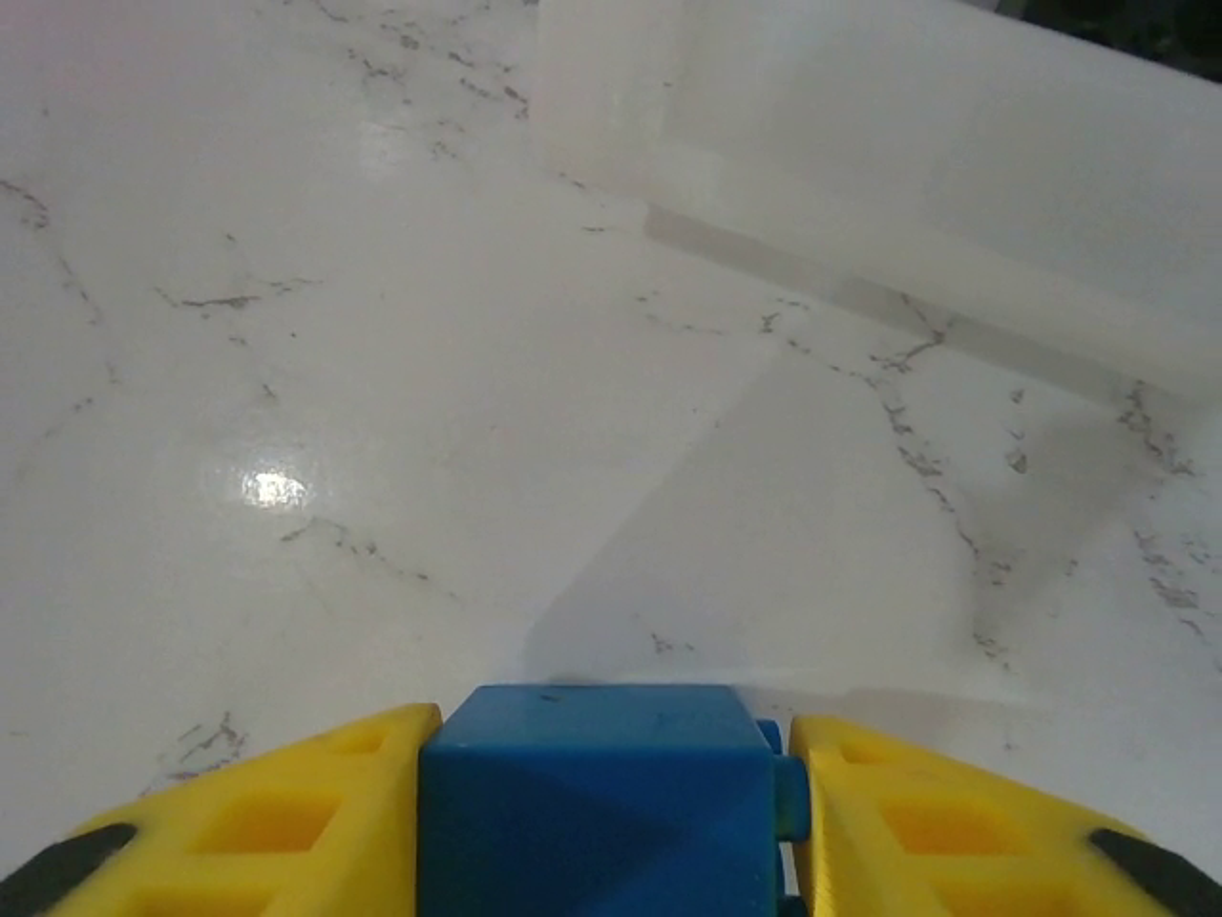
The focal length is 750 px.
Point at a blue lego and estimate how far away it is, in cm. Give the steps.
Location: (592, 801)
Endpoints: (419, 801), (808, 801)
Span in pixels = 808 − 419 = 389 px
Actual span ≈ 4.3 cm
Distance = focal length × actual span / span in pixels = 750 × 4.3 / 389 = 8.3 cm
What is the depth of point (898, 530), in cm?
11.2
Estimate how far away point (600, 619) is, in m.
0.113
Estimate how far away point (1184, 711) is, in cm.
10.7
